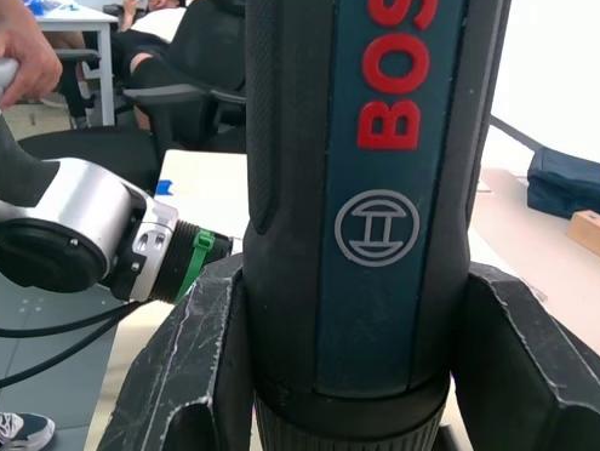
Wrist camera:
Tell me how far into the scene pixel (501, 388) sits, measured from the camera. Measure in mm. About 67 millimetres
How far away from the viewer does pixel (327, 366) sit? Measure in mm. About 74 millimetres
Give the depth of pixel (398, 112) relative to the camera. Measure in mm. About 59 millimetres
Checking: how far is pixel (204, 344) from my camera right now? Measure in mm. About 64 millimetres
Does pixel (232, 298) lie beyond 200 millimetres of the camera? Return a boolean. False
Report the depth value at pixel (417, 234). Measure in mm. About 65 millimetres
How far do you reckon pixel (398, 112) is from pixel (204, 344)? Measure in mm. About 39 millimetres
